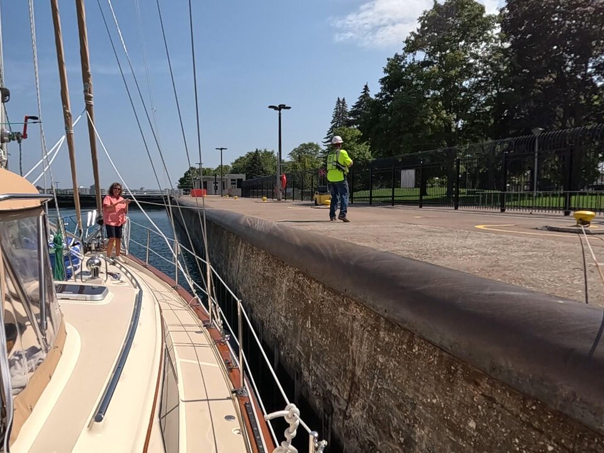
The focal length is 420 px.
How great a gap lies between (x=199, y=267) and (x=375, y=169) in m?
15.6

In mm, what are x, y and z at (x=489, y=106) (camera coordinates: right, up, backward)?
(13166, 8481, -30061)

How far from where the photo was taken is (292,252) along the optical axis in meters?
4.69

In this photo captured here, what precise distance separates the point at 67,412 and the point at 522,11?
3192 cm

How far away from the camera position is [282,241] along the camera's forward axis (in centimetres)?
506

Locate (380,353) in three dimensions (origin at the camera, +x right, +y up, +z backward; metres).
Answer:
(0.57, -0.91, -3.05)

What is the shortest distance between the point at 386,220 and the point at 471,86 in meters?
25.3

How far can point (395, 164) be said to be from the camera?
19.7 meters

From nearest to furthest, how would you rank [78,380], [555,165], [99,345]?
1. [78,380]
2. [99,345]
3. [555,165]

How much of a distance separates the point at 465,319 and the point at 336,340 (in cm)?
177

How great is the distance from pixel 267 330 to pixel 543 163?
11782 millimetres

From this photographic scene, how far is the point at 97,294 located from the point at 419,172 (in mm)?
15483

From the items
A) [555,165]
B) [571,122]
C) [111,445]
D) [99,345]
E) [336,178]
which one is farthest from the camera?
[571,122]

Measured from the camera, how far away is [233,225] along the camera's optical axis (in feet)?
27.9

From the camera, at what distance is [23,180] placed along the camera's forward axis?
2.17 meters

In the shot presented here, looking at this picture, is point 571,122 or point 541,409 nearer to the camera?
point 541,409

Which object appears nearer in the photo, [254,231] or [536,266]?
[536,266]

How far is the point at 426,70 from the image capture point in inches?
1177

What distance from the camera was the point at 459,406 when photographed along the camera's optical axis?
2318mm

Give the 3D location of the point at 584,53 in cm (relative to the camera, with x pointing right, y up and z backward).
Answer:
(1649, 1014, -2511)

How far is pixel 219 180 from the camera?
6496 centimetres

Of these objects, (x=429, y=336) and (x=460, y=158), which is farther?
(x=460, y=158)

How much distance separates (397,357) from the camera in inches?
112
